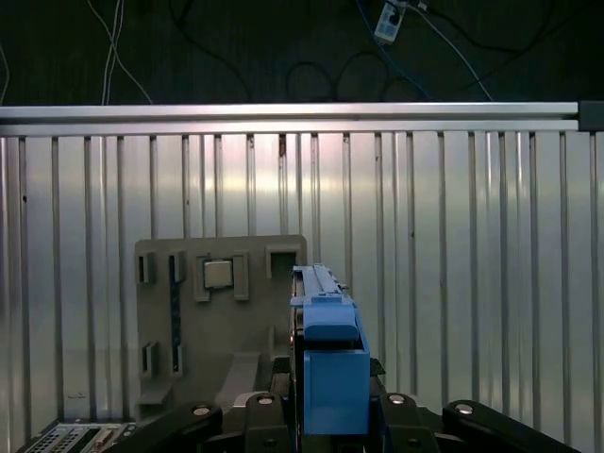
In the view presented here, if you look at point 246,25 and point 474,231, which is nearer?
point 474,231

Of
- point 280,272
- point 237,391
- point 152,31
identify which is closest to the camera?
point 237,391

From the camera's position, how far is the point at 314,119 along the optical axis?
1.541 ft

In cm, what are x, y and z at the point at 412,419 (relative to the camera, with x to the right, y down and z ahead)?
(3.0, 5.1, 10.0)

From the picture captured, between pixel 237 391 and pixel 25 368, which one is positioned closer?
pixel 237 391

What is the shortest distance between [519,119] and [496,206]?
116 millimetres

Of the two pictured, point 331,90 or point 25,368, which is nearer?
point 25,368

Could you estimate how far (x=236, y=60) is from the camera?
4.205ft

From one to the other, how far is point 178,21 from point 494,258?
128.7cm

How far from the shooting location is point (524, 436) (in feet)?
0.32

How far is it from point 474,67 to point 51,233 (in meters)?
1.40

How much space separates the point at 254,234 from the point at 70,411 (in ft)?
1.03

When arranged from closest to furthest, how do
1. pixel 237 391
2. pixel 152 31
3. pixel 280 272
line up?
1. pixel 237 391
2. pixel 280 272
3. pixel 152 31

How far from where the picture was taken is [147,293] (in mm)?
451

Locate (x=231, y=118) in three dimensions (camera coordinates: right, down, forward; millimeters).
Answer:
(-85, -140, 466)

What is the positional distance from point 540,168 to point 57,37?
59.93 inches

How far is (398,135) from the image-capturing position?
1.541 ft

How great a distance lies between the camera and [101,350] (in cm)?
45.7

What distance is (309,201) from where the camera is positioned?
466 mm

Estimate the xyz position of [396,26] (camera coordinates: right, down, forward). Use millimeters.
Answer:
(339, -714, 1299)

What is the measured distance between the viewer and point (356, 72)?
1299mm

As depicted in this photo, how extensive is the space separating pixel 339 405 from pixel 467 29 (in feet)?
5.06

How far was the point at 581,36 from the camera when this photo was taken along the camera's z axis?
4.395ft
